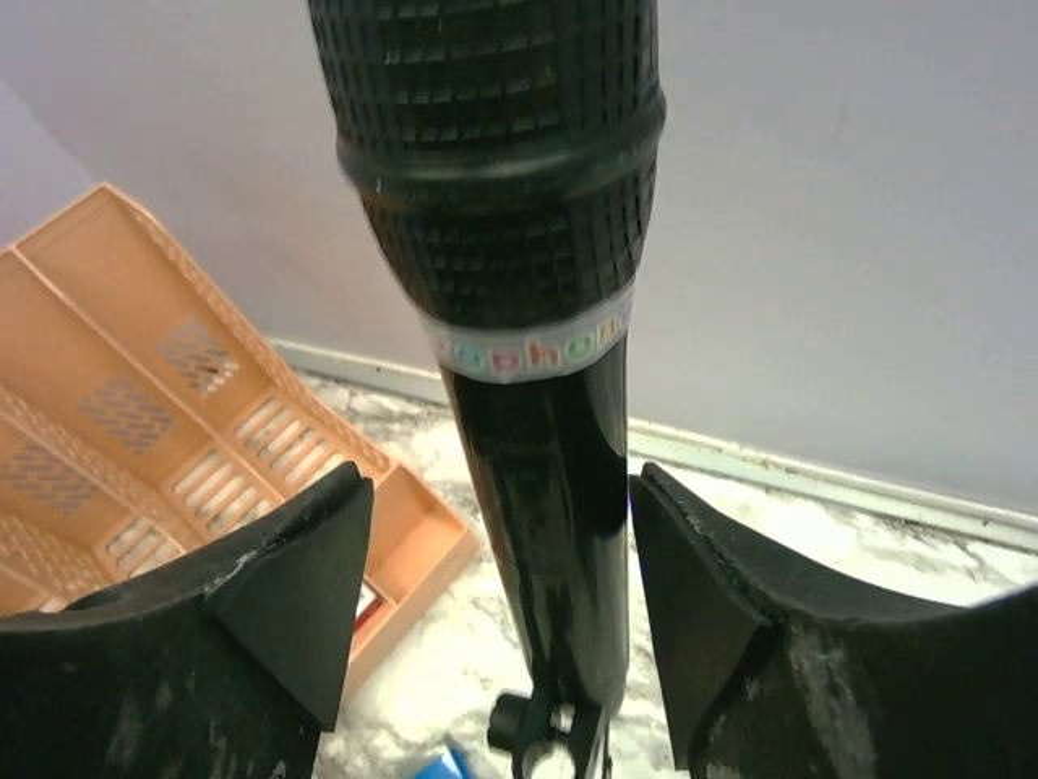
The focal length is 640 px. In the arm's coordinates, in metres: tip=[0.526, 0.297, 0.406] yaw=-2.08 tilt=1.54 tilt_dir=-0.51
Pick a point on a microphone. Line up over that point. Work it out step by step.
Microphone: pixel (498, 122)
Going straight down, the gripper lands at: (499, 477)
Error right in the image ≈ 0.021 m
Error up in the image ≈ -0.012 m, ignoring height (the point only appears above the landing spot because of the viewpoint)
Image right, in the arm's axes = (cos(yaw), sin(yaw)) = (cos(-2.08), sin(-2.08)) = (-0.487, -0.873)
Image up, in the arm's axes = (-sin(yaw), cos(yaw)) = (0.873, -0.487)
Move = error right × image right + error up × image up = 0.021 × (-0.487, -0.873) + (-0.012) × (0.873, -0.487) = (-0.021, -0.012) m
New position = tip + move = (0.526, 0.297) + (-0.021, -0.012) = (0.505, 0.285) m
Length of the move = √((-0.021)² + (-0.012)²) = 0.024 m
Lined up already (within 0.02 m)? 0.024 ≥ 0.02, so no
